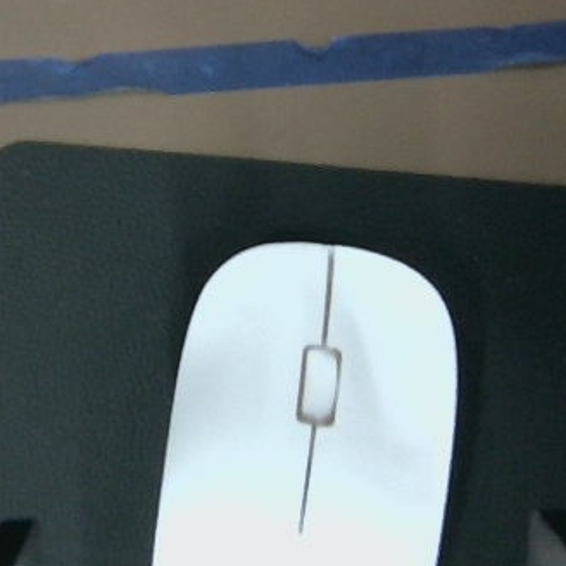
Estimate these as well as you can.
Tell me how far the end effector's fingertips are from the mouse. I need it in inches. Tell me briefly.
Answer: 0.9 inches, roughly.
